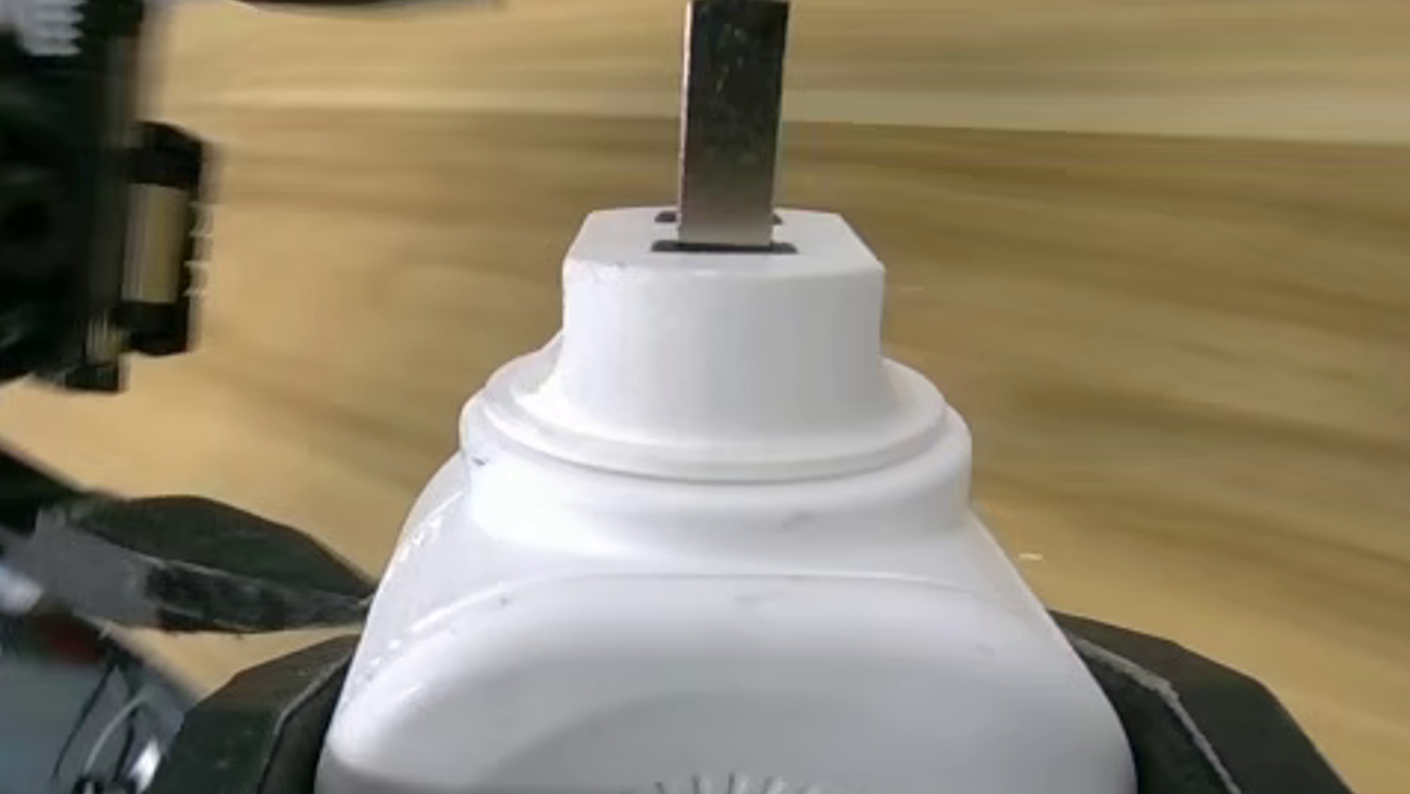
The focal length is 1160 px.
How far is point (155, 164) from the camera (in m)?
0.177
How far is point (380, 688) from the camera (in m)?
0.073
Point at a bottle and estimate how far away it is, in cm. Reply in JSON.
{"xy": [727, 780], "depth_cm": 7.2}
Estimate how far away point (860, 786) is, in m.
0.072
